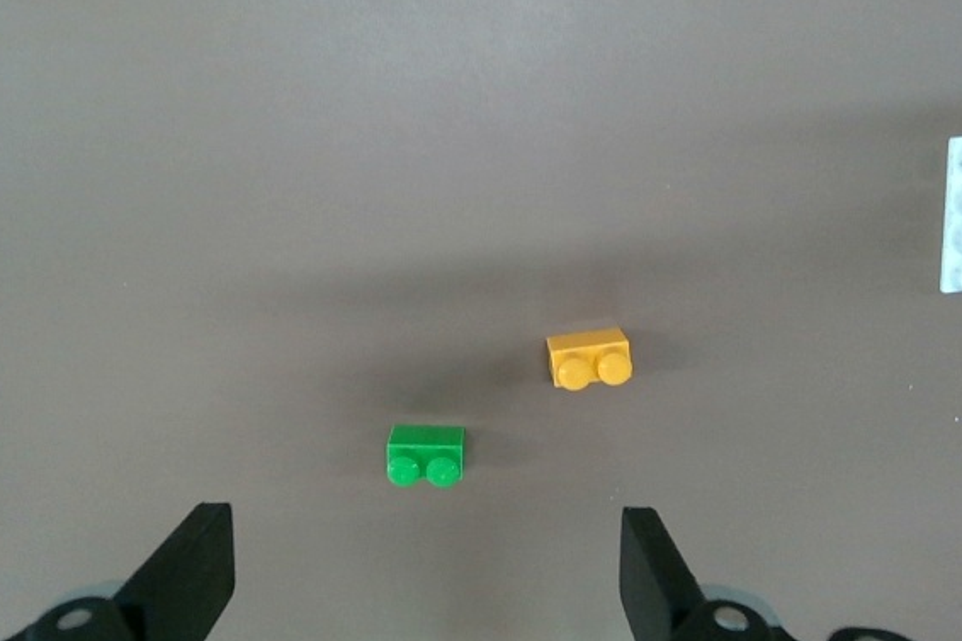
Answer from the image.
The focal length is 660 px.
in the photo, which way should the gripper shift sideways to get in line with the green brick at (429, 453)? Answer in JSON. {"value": "left"}
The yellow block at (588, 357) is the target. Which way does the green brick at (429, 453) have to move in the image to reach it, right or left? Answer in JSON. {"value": "right"}
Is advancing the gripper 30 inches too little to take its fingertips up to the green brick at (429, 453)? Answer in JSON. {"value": false}
